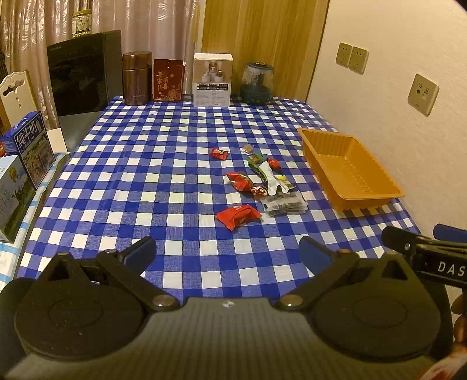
* **the red snack packet at (235,215) length estimate:** 2.4in
* **width of the red snack packet at (235,215):** 1.3in
* **the orange tray at (352,180) depth value:** 20.5in
* **camera range to the white box at (211,67):** 26.4in
* **the red snack packet at (235,215) distance to camera:** 14.3in
